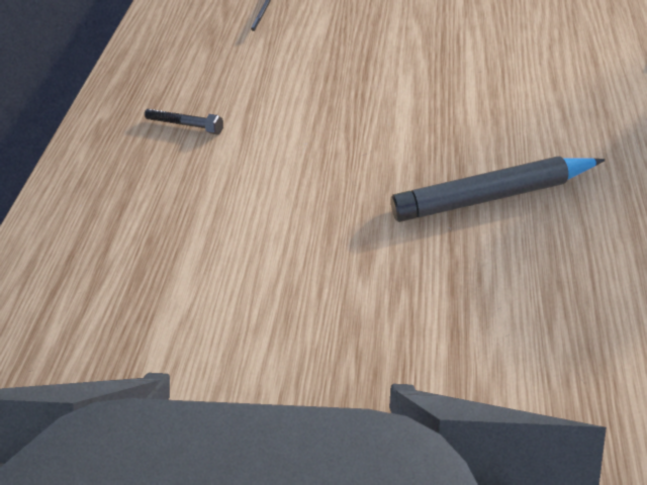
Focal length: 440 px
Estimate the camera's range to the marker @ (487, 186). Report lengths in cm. Close to 18.5cm.
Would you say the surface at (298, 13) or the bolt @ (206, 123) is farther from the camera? The surface at (298, 13) is the farther one.
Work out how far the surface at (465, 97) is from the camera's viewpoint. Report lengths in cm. Estimated at 22.8cm.
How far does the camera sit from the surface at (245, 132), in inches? The surface at (245, 132) sits about 9.2in away.
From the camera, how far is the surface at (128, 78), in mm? It's roughly 270mm from the lens.
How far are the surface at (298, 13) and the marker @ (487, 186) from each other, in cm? Roughly 17.8cm.
